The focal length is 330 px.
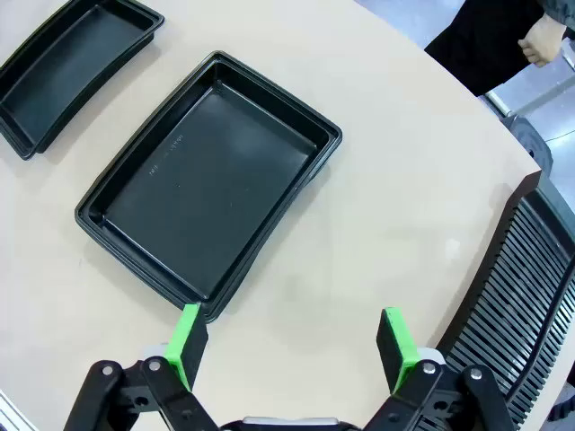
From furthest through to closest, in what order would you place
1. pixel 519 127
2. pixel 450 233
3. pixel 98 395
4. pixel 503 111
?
pixel 503 111, pixel 519 127, pixel 450 233, pixel 98 395

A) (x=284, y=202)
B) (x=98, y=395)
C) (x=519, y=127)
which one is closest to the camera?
(x=98, y=395)

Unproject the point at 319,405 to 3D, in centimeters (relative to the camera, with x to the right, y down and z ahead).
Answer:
(2.8, 15.8, 25.0)

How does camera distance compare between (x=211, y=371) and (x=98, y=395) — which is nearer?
(x=98, y=395)

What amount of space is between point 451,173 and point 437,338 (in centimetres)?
16.8

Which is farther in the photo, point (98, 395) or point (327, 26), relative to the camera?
point (327, 26)

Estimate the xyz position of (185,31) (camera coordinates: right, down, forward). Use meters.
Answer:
(-0.106, -0.203, 0.284)

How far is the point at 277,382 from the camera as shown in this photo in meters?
0.248

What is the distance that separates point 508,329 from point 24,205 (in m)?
0.499

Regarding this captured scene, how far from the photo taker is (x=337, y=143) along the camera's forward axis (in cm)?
25.6

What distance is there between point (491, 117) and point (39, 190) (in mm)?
509

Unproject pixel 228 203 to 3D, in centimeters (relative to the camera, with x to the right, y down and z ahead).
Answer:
(-4.8, -1.8, 26.4)

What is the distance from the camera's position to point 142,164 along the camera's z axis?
25.5cm

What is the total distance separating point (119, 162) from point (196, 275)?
11.1 centimetres

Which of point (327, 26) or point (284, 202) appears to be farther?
point (327, 26)

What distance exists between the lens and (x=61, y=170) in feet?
0.804

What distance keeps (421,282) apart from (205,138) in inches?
9.33

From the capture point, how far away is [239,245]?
260mm

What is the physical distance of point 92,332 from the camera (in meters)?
0.230

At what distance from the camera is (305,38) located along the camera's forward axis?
303 millimetres

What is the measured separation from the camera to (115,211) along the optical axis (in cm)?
24.5

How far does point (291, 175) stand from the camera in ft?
0.904

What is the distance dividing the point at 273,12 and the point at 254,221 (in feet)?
0.778
